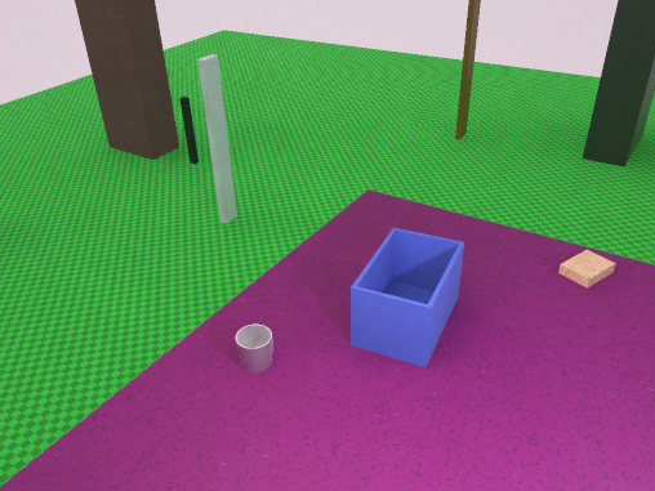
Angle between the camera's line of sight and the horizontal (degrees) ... 33
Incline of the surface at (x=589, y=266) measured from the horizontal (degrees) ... 0
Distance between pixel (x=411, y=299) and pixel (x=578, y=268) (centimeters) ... 30.0
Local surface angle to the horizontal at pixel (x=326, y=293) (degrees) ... 0
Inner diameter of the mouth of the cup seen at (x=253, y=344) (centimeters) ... 5.1
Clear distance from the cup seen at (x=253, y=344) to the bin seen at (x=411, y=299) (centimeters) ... 12.1
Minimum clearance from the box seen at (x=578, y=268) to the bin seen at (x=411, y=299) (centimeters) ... 20.0
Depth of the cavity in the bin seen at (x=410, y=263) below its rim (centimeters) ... 10.6
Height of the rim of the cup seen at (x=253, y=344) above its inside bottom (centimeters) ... 4.5
